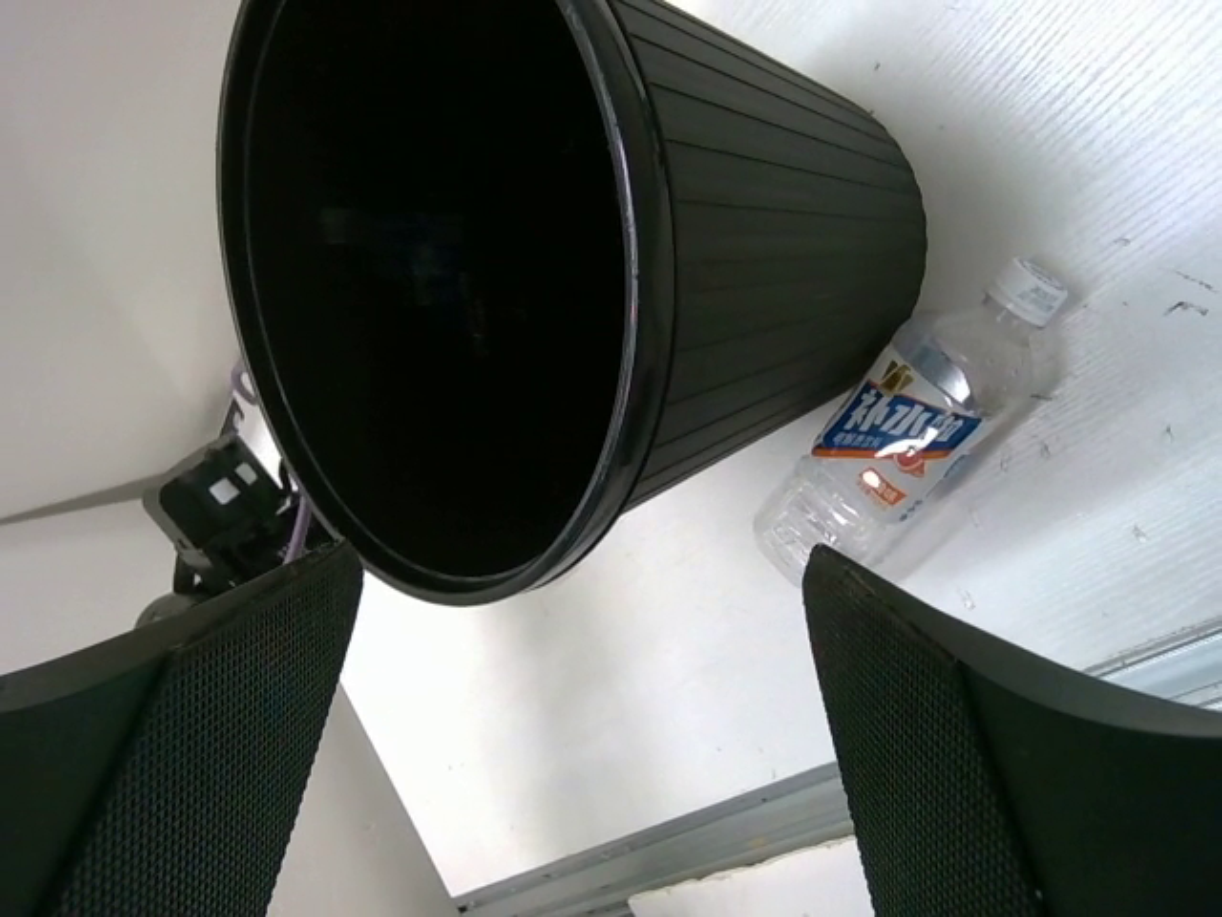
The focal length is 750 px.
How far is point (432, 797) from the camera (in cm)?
89.5
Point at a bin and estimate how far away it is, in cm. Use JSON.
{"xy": [461, 323], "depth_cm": 39.1}
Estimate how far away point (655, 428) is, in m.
0.206
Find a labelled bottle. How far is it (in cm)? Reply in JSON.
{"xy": [957, 371], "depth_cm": 33.9}
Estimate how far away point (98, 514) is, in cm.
99.3
